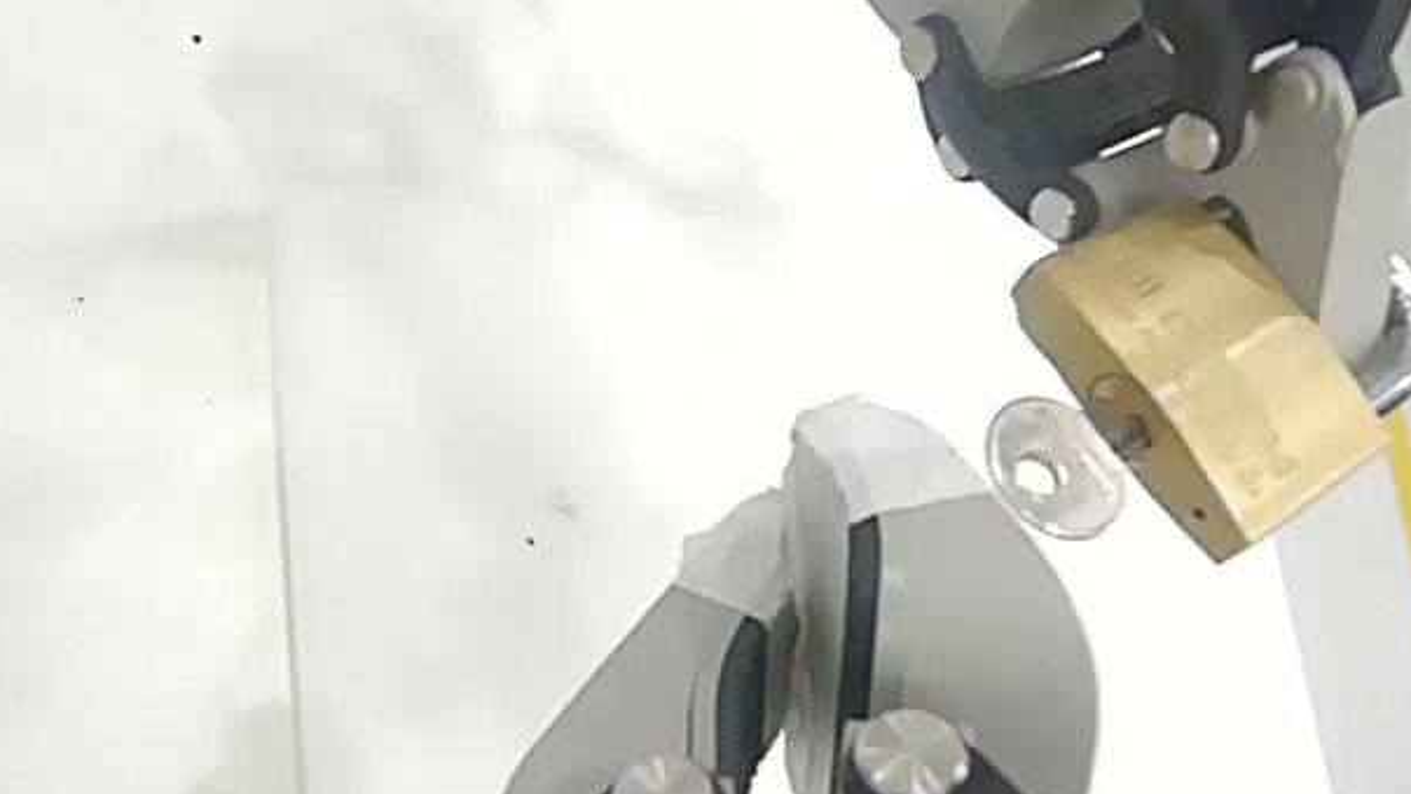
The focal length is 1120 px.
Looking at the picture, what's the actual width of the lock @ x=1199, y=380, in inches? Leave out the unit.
1.9
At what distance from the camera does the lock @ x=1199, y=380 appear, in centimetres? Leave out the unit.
14.5
